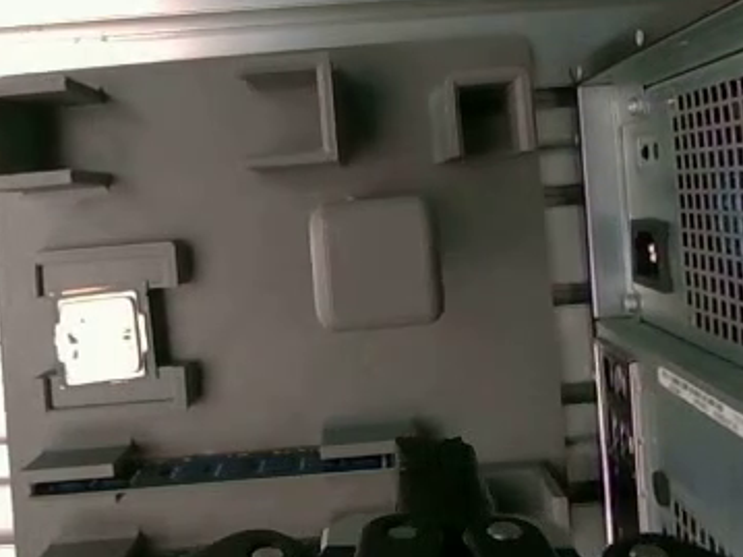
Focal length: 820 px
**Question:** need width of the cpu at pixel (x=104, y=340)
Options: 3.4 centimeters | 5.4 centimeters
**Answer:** 3.4 centimeters

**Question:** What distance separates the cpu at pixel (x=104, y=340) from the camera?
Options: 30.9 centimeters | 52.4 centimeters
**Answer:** 30.9 centimeters

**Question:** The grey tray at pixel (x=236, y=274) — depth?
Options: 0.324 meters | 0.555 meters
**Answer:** 0.324 meters

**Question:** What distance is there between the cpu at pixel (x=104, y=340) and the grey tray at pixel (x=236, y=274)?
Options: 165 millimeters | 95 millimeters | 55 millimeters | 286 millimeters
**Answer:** 55 millimeters

